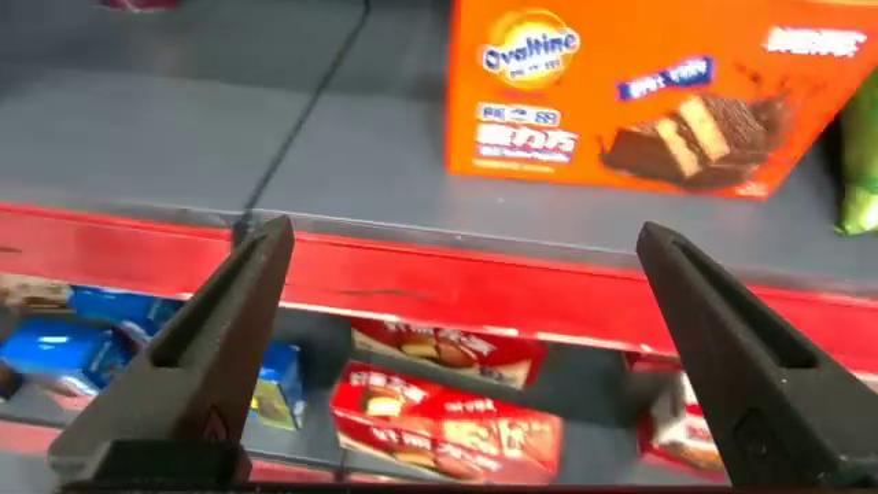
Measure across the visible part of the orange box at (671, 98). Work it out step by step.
Physical span ≈ 17.7 cm
Endpoints: (449, 98), (845, 98)
Apparent span = 845 − 449 = 396 px
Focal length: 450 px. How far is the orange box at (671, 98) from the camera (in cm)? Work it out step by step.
Depth = focal length × physical span ÷ apparent span = 450 × 17.7 ÷ 396 = 20.1 cm
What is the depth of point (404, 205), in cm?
23.4
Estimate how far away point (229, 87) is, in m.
0.309
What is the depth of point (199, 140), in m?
0.266
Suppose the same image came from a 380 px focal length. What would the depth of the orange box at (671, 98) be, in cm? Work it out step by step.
Depth = focal length × physical span ÷ apparent span = 380 × 17.7 ÷ 396 = 17.0 cm
